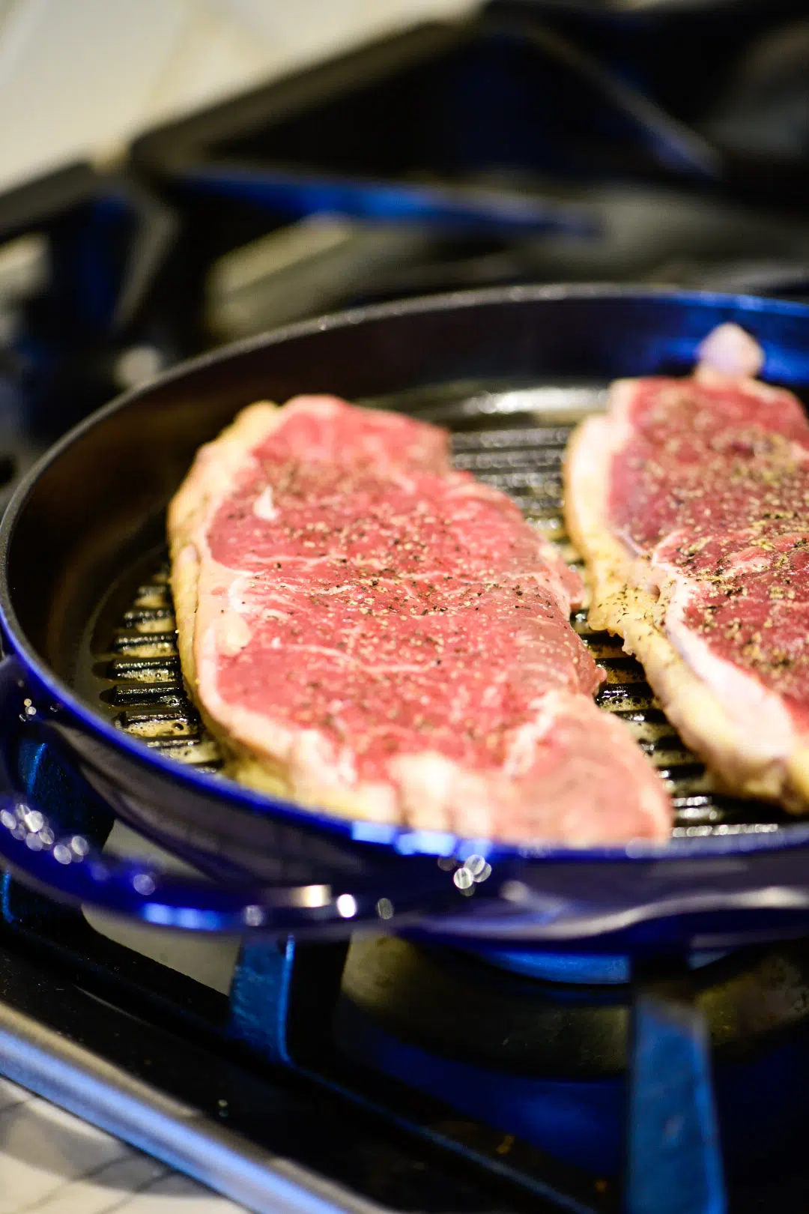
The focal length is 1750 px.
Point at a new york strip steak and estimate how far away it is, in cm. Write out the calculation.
Location: (395, 638)
Edge pixels: (198, 459), (664, 838)
Span in pixels = sqrt((664 - 198)^2 + (838 - 459)^2) = 601 px
Real span: about 20.0 cm
Distance = focal length * real span / span in pixels = 1750 * 20.0 / 601 = 58.2 cm
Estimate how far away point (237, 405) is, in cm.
71.8
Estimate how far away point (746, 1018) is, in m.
0.548
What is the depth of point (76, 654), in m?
0.622
